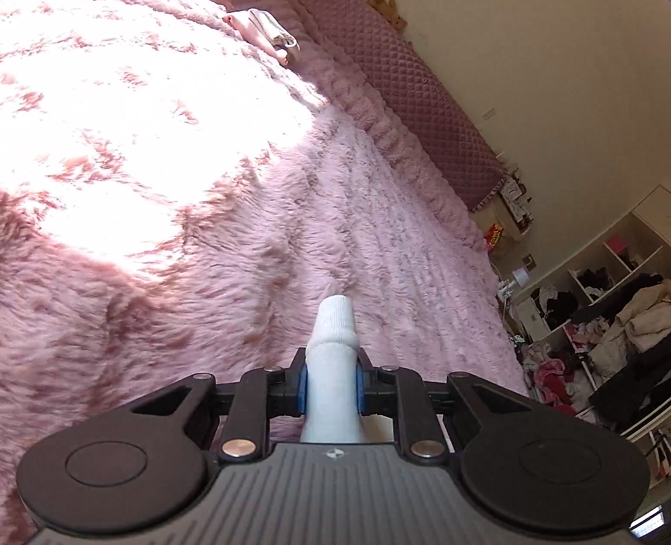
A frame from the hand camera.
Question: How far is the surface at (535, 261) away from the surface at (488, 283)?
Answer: Around 151.2 centimeters

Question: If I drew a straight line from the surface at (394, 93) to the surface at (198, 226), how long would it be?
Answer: Around 171.5 centimeters

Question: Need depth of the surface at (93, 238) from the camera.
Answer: Around 11.3 centimeters

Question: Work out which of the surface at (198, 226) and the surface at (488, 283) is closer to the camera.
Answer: The surface at (198, 226)

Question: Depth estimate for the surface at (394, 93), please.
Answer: Around 154.3 centimeters

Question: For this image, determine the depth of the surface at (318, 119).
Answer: Around 69.5 centimeters

